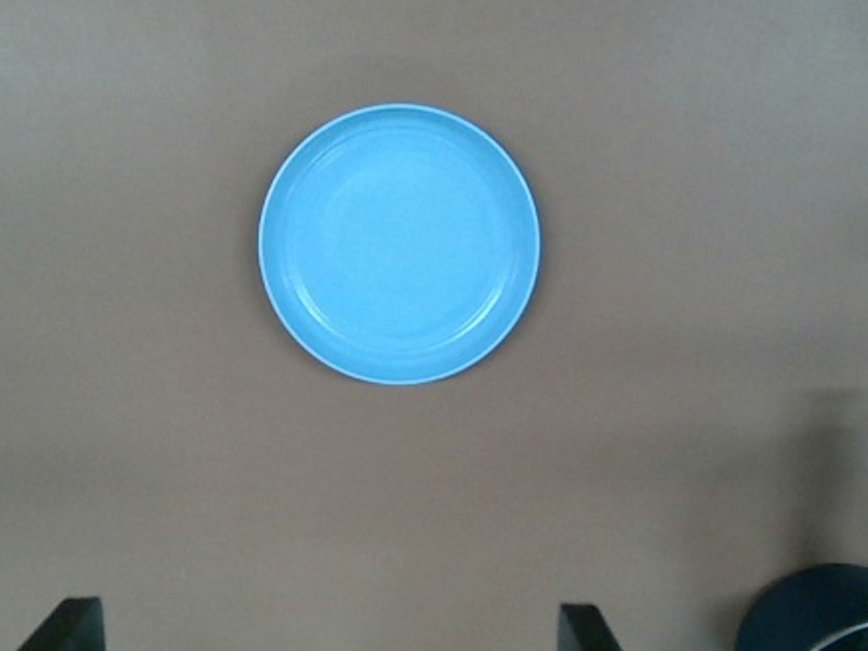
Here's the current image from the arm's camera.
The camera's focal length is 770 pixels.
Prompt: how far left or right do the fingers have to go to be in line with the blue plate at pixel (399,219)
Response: For the blue plate at pixel (399,219): 0.02 metres to the right.

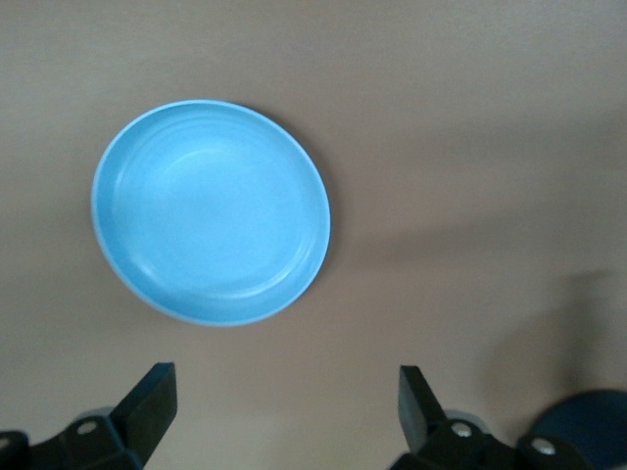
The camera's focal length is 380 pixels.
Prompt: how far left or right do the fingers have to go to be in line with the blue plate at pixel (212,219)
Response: For the blue plate at pixel (212,219): 0.08 metres to the left.

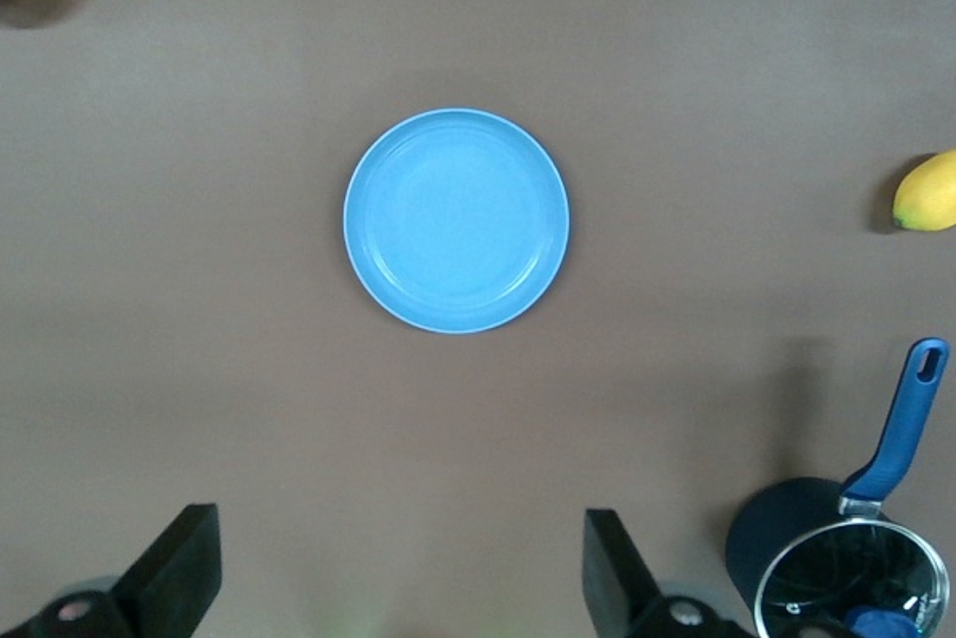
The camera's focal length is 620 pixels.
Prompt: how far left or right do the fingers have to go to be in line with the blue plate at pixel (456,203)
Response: For the blue plate at pixel (456,203): 0.02 metres to the right.

